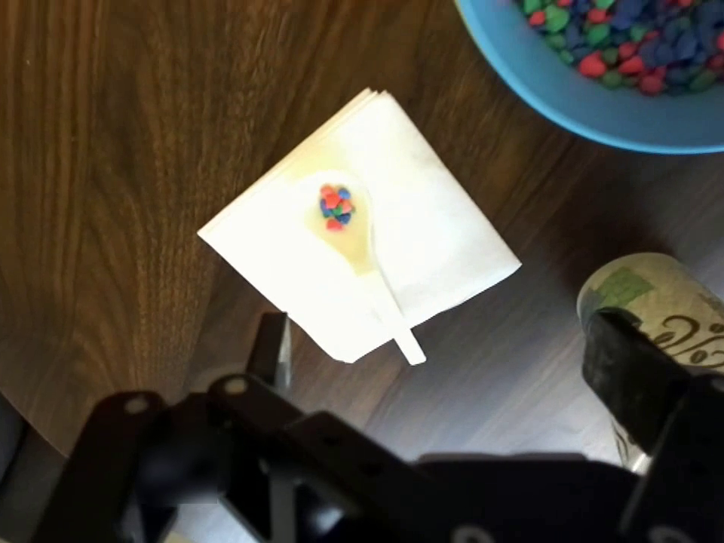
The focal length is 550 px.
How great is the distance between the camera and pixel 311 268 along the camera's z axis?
308 millimetres

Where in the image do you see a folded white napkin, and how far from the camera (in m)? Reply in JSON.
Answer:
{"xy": [441, 212], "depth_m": 0.286}

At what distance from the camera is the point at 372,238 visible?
0.964 feet

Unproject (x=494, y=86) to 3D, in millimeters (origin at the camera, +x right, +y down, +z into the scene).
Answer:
(59, -83, 252)

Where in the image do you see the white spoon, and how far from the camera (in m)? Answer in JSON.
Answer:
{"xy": [365, 261], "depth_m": 0.294}

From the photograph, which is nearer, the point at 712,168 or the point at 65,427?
the point at 712,168

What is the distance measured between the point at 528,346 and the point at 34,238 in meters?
0.295

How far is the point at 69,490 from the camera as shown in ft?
0.273

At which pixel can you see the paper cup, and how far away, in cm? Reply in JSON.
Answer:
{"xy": [697, 332], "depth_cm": 23.8}

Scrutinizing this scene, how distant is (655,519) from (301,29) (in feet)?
0.729

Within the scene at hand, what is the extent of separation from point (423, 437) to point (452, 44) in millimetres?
266

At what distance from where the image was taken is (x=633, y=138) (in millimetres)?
189

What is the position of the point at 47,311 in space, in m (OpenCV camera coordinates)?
(-0.194, 0.024, 0.331)

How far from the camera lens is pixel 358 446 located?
0.294ft

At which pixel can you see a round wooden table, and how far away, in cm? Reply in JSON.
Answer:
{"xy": [33, 188], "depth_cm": 28.2}

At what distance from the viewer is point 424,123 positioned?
261mm

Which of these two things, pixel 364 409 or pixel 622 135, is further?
pixel 364 409

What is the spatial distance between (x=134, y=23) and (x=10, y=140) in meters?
0.092

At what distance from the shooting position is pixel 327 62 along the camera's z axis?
0.245m

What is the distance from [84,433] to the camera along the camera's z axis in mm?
97

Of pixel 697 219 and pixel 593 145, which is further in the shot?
pixel 697 219

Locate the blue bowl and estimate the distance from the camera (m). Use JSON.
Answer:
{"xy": [655, 127], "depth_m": 0.193}
